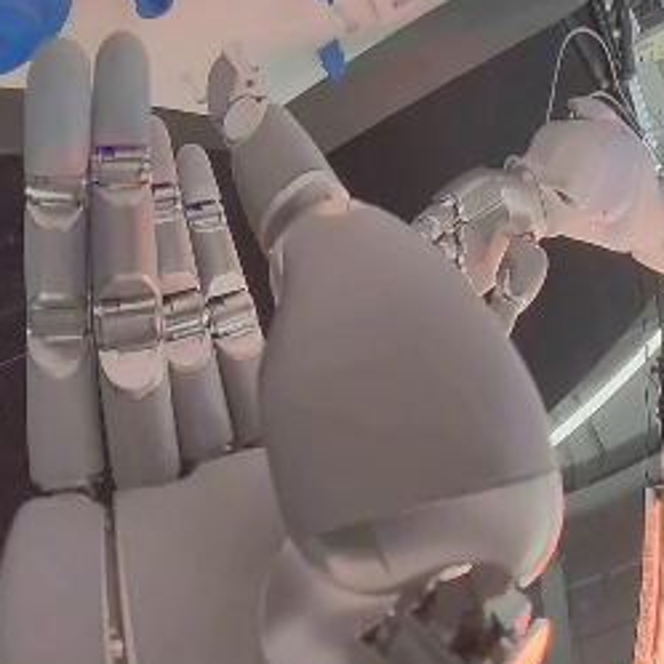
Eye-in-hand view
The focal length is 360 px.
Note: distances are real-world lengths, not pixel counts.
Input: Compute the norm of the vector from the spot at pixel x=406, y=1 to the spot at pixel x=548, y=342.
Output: Approximately 1.212 m.
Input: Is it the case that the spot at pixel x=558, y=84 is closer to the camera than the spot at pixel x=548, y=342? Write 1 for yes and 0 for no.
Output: 1
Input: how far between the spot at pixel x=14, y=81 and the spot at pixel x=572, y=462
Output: Approximately 3.686 m.
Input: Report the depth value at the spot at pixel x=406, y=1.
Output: Approximately 0.224 m.
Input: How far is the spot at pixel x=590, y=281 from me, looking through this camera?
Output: Approximately 1.080 m.
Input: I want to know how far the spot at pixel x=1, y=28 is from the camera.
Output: Approximately 0.066 m.
